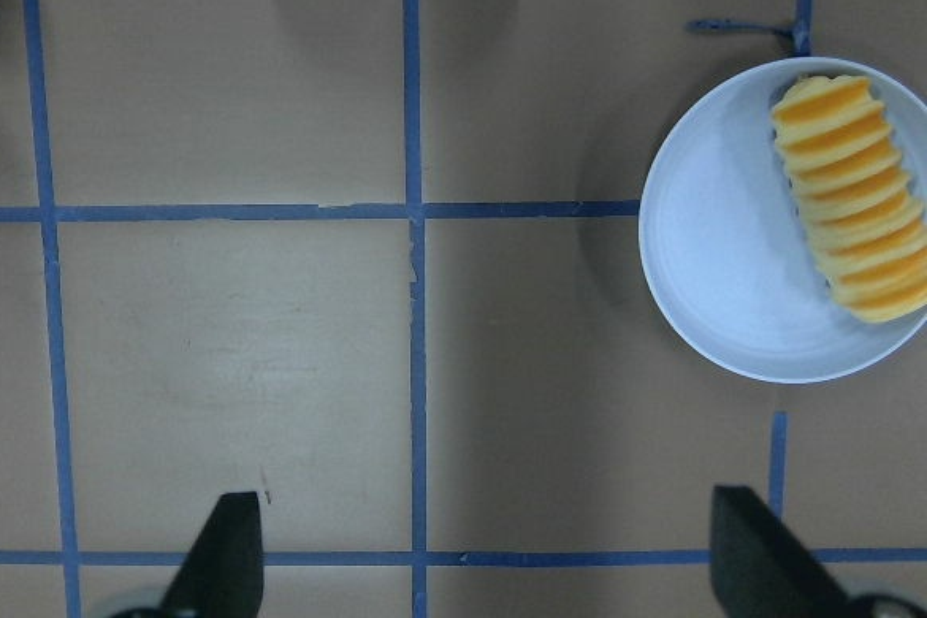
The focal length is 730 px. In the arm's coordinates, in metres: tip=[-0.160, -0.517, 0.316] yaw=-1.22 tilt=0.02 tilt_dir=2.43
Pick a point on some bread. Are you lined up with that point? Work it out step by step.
Bread: at (861, 214)
Where the gripper would land: (451, 272)
Offset right in the picture: about 0.238 m
Offset up in the picture: about 0.039 m
Picture right, in the arm's axes = (cos(yaw), sin(yaw)) = (cos(-1.22), sin(-1.22)) = (0.344, -0.939)
Picture up, in the arm's axes = (-sin(yaw), cos(yaw)) = (0.939, 0.344)
Move = offset right * picture right + offset up * picture up = 0.238 * (0.344, -0.939) + 0.039 * (0.939, 0.344) = (0.118, -0.210) m
Goal = tip + move = (-0.160, -0.517) + (0.118, -0.210) = (-0.042, -0.727) m
Distance to move = sqrt(0.118^2 + (-0.210)^2) = 0.241 m
Lined up (within 0.02 m)? 0.241 >= 0.02, so no
